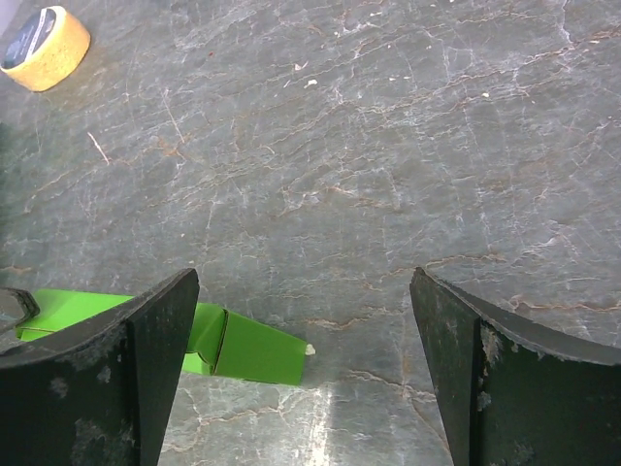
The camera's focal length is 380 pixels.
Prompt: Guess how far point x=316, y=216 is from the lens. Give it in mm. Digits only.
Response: 248

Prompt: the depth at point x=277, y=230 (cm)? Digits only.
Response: 25.5

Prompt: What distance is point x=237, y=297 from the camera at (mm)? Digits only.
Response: 247

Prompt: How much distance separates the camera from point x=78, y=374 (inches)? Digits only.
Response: 2.9

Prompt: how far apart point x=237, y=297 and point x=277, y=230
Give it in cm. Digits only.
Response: 5.1

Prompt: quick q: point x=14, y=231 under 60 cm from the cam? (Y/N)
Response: Y

